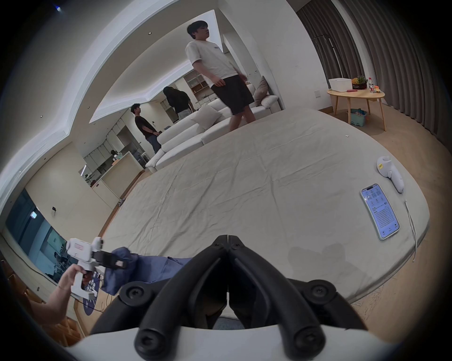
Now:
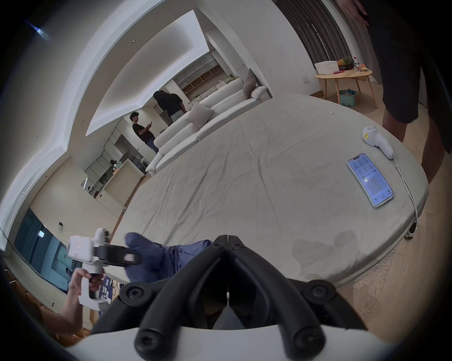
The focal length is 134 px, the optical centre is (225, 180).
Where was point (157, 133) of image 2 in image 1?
[162, 129]
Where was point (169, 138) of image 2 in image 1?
[173, 136]
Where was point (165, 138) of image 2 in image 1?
[169, 135]
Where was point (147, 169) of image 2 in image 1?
[147, 164]
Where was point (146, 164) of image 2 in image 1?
[146, 158]
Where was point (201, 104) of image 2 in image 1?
[209, 105]
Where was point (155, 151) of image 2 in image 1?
[157, 148]
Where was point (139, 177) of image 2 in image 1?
[138, 170]
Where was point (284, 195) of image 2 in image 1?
[297, 220]
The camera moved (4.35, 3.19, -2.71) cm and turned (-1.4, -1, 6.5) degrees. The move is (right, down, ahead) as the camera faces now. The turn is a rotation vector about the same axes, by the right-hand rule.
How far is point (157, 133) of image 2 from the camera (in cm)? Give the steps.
In image 1: (162, 129)
Lens distortion: too large to triangulate
Estimated depth ≈ 557.9 cm
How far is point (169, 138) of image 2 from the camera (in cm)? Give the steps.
In image 1: (173, 136)
Lens distortion: too large to triangulate
Estimated depth ≈ 268.1 cm
